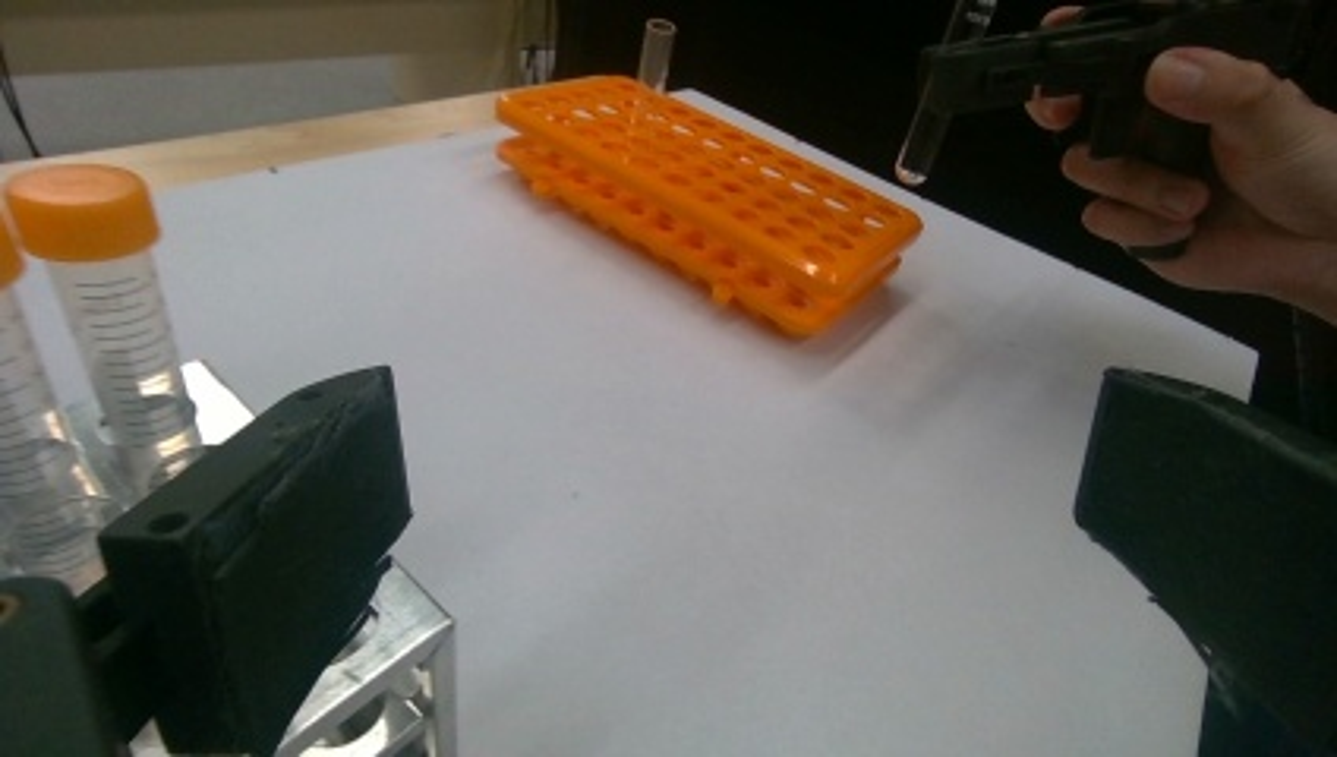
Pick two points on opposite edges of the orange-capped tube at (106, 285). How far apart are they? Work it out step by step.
Real span ~ 5.9 cm
Endpoints: (67, 165), (161, 449)
Span in pixels = sqrt((161 - 67)**2 + (449 - 165)**2) = 299 px
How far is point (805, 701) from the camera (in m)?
0.212
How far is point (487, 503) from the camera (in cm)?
24.6
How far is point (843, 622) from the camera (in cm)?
23.7
